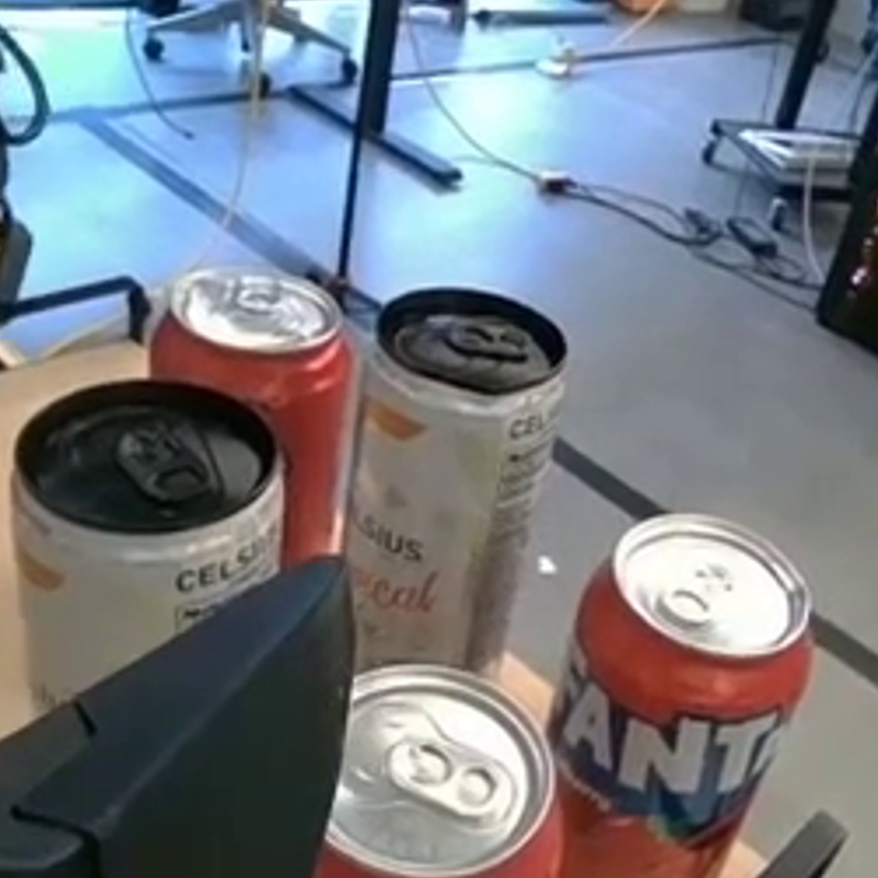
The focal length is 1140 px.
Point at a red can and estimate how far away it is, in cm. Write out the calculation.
Pixel: (690, 648)
Endpoints: (556, 696), (772, 754)
Size in the image = sqrt((772 - 556)^2 + (754 - 696)^2) = 224 px
True size: about 6.0 cm
Depth = focal length * true size / size in the image = 1140 * 6.0 / 224 = 30.5 cm
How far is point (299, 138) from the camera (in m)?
3.40
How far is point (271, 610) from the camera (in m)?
0.09
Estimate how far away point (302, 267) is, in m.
2.74
